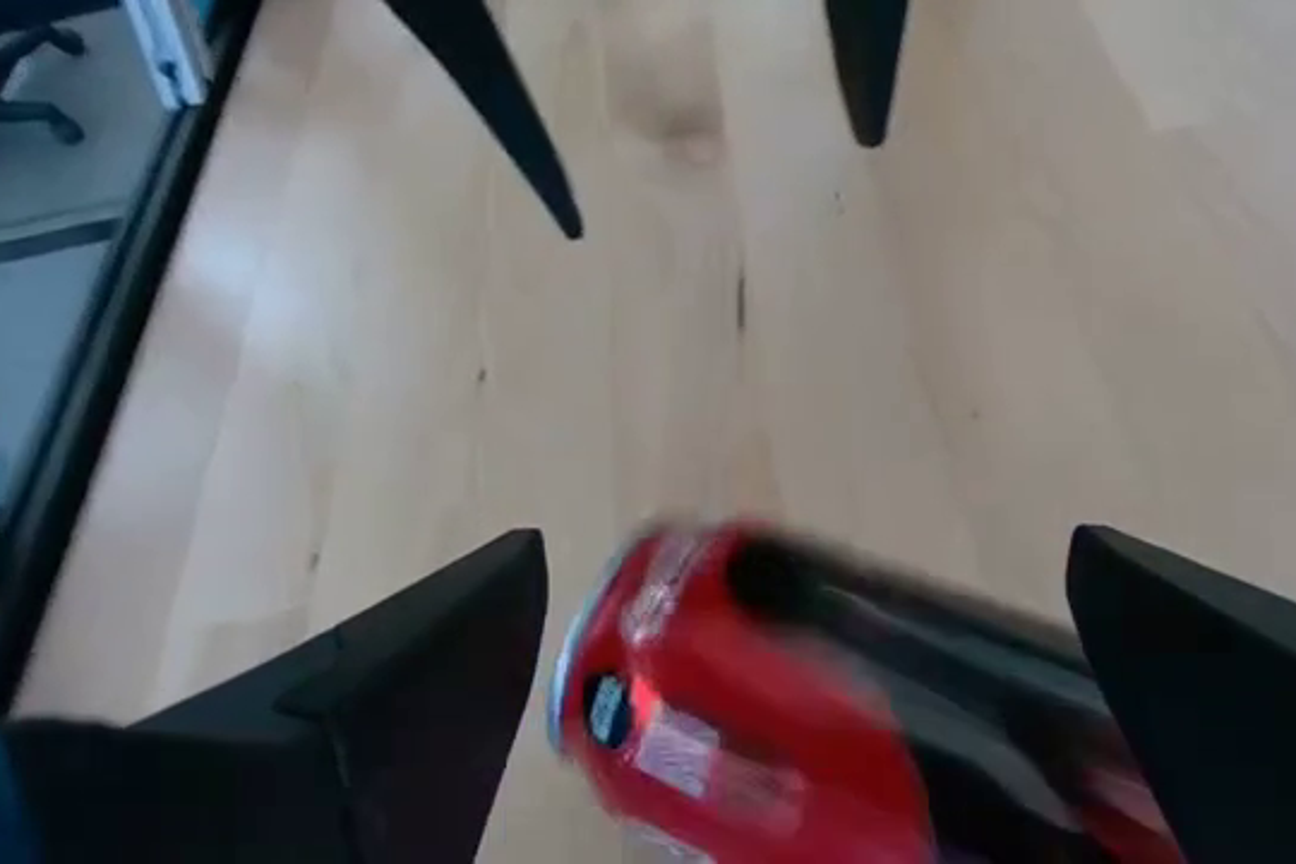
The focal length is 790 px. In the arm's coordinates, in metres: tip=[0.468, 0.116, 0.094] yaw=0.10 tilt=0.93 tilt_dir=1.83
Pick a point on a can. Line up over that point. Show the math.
Can: pixel (738, 699)
Going straight down, the gripper lands at: (834, 630)
Offset right in the picture ≈ -0.017 m
Offset up in the picture ≈ -0.011 m
Picture right, in the arm's axes = (cos(yaw), sin(yaw)) = (cos(0.10), sin(0.10)) = (0.995, 0.100)
Picture up, in the arm's axes = (-sin(yaw), cos(yaw)) = (-0.100, 0.995)
Move = offset right × picture right + offset up × picture up = -0.017 × (0.995, 0.100) + (-0.011) × (-0.100, 0.995) = (-0.016, -0.013) m
New position = tip + move = (0.468, 0.116) + (-0.016, -0.013) = (0.452, 0.103) m
Distance to move = √((-0.016)² + (-0.013)²) = 0.021 m
Lined up before moving (within 0.02 m)? 0.021 ≥ 0.02, so no
